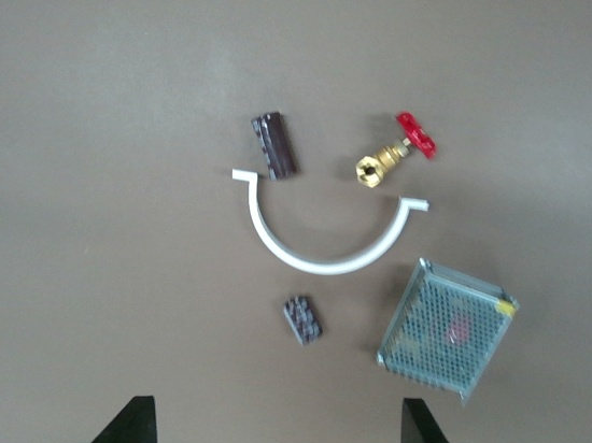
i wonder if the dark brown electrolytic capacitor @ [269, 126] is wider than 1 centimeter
Yes.
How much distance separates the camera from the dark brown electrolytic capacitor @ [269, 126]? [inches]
15.8
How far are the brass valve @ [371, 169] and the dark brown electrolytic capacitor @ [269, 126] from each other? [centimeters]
10.9
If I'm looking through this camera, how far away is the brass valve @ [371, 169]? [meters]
0.414
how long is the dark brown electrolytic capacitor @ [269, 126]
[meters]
0.062
